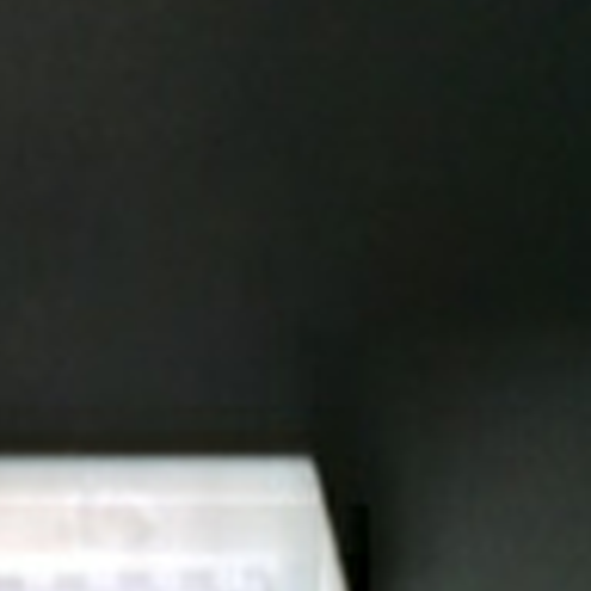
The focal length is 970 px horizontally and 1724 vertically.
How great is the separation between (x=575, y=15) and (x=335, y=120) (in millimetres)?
21

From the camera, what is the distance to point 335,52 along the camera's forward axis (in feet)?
0.274

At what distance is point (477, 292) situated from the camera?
88mm

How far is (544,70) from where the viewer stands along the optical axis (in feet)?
0.283

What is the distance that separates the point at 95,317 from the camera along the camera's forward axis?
8.4 centimetres

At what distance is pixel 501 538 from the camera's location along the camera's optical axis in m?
0.092

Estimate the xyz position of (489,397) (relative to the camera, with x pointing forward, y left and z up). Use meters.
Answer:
(0.090, -0.017, -0.005)

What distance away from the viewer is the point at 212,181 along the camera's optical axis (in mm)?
84

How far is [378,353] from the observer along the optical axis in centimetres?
8.8

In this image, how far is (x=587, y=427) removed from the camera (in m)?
0.091

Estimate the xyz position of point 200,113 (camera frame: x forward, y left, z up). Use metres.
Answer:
(0.083, 0.008, 0.009)

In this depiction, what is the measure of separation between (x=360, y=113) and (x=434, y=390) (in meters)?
0.016

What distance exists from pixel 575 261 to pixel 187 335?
0.034 metres

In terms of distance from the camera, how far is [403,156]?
0.086m

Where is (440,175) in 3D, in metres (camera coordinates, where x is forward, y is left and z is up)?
(0.086, -0.012, 0.006)

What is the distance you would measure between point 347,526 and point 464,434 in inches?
0.45
